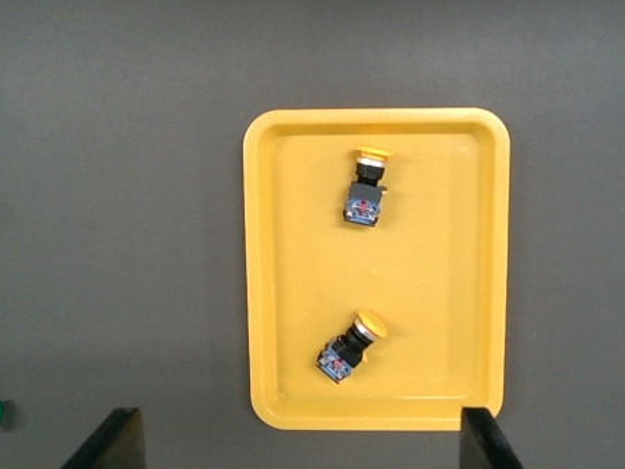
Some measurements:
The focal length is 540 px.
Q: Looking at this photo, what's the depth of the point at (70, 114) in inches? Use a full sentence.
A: Looking through the camera, the point at (70, 114) is about 22.9 inches away.
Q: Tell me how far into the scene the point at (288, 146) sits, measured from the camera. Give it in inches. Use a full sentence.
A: From the look of it, the point at (288, 146) is 22.3 inches from the camera.
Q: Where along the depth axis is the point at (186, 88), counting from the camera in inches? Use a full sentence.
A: From the viewpoint of this photo, the point at (186, 88) is 22.5 inches away.
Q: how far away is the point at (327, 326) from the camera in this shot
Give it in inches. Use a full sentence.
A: The range from the camera to the point at (327, 326) is 23.1 inches.
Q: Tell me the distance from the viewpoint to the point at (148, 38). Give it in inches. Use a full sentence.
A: The point at (148, 38) lies at roughly 22.3 inches from the camera.
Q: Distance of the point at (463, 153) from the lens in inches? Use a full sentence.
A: The point at (463, 153) appears at a camera distance of 21.8 inches.
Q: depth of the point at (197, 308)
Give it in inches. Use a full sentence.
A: The range from the camera to the point at (197, 308) is 23.5 inches.
